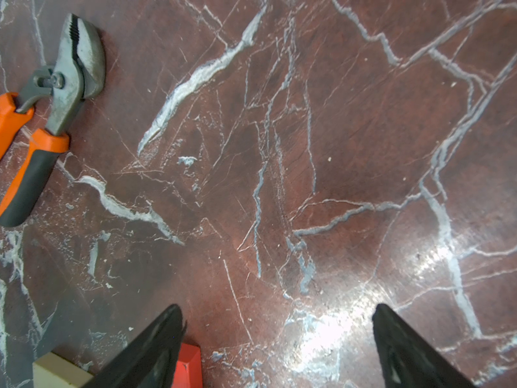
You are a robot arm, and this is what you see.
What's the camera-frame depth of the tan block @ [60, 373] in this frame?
21.2 centimeters
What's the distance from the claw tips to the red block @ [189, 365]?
12.0 centimeters
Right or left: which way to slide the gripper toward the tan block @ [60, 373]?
left
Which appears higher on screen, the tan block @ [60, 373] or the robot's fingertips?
the robot's fingertips
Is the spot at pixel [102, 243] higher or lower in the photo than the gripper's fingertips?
higher
